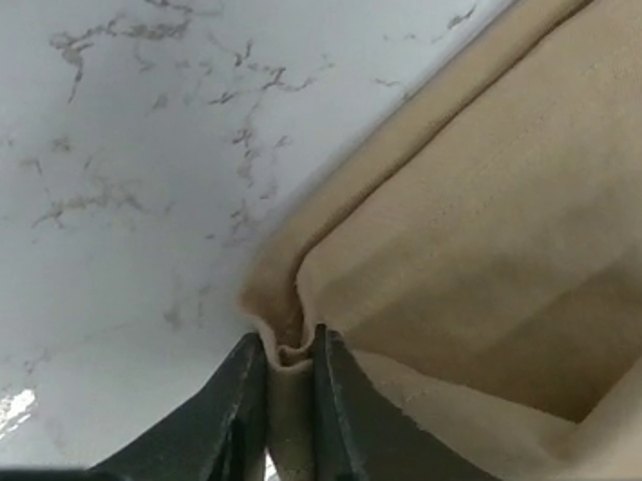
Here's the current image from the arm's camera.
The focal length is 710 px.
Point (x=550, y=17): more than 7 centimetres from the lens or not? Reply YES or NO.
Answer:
YES
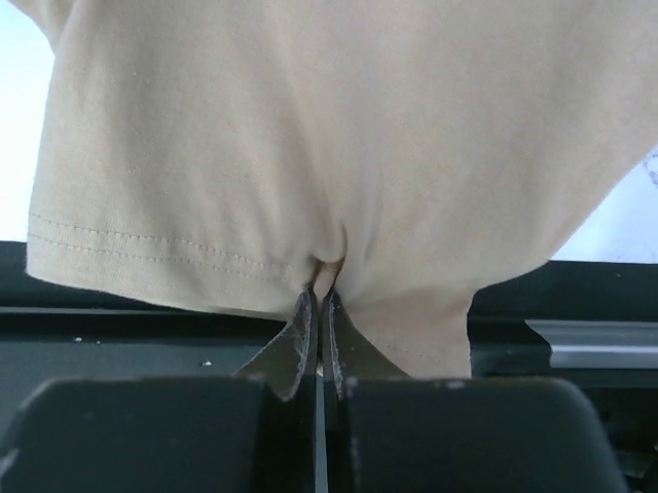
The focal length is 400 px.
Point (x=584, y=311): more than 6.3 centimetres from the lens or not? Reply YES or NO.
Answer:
YES
